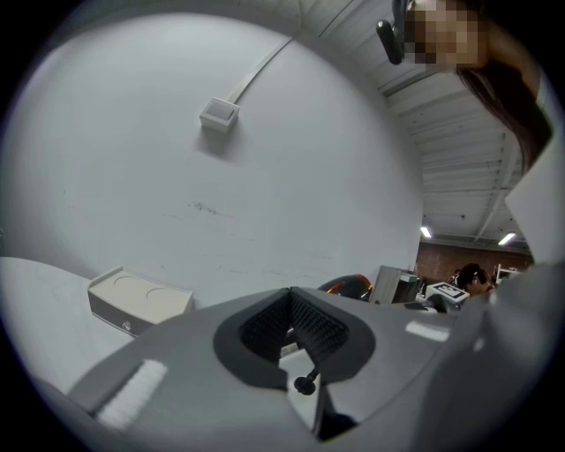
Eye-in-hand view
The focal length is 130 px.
Question: If you measured from the camera, how much farther would point 277,252 be than point 197,222?
Answer: Something like 0.094 meters.

Question: In this picture, how far from the camera is point 357,222?
Answer: 0.560 meters from the camera.

Question: Looking at this photo, what's the depth of point 312,279?
Answer: Somewhere near 0.475 meters.

